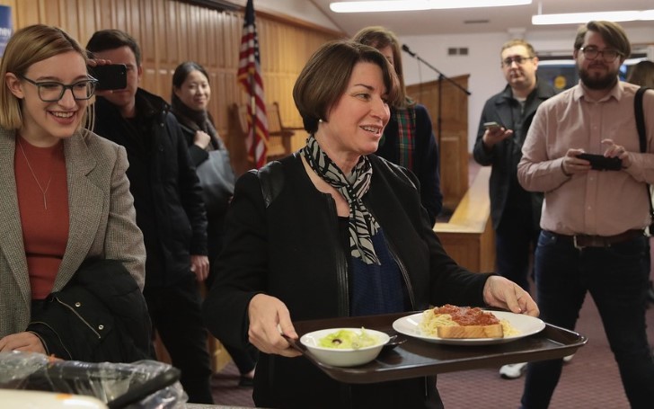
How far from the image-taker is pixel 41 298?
181cm

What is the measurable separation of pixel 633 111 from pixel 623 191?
1.04 feet

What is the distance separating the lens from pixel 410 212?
189 cm

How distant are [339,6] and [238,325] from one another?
10.1 m

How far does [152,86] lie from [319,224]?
473cm

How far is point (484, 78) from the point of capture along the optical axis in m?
16.7

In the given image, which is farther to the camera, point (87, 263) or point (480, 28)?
point (480, 28)

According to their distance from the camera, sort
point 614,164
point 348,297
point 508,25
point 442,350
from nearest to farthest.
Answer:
point 442,350 → point 348,297 → point 614,164 → point 508,25

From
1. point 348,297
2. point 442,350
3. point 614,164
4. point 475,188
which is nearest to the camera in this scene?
point 442,350

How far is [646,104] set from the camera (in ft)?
9.64

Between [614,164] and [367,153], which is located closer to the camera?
[367,153]

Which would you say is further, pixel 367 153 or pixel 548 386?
pixel 548 386

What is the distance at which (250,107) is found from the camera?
6.65 metres

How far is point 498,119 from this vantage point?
4.30 m

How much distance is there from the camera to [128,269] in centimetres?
190

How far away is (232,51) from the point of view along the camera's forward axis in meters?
7.99

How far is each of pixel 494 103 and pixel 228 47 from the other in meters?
4.18

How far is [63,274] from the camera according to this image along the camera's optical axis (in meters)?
1.80

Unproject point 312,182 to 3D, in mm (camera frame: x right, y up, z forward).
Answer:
(-35, 53, 1792)

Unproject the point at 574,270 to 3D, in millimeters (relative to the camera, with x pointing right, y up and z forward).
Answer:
(974, -258, 3010)

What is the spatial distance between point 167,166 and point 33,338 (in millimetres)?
1411

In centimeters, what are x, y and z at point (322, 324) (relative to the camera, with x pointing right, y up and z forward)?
(-1, -23, 149)

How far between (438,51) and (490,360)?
632 inches
